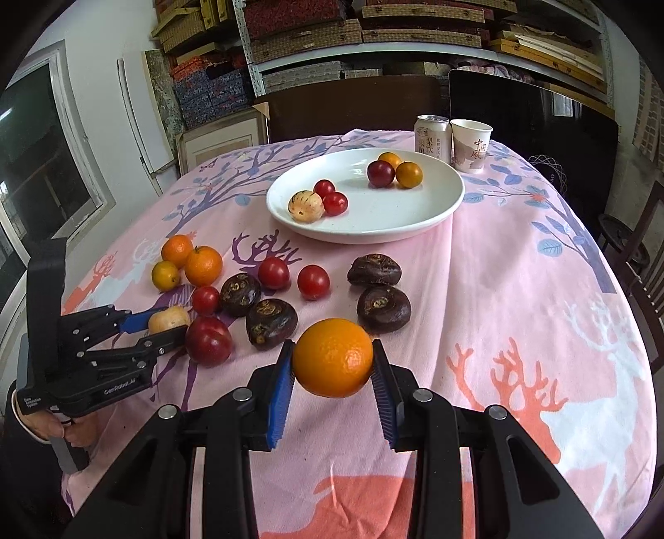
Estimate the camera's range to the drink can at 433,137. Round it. Approx. 13 inches
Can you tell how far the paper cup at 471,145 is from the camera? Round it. Approx. 12 inches
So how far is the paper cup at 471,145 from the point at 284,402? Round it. Approx. 16 inches
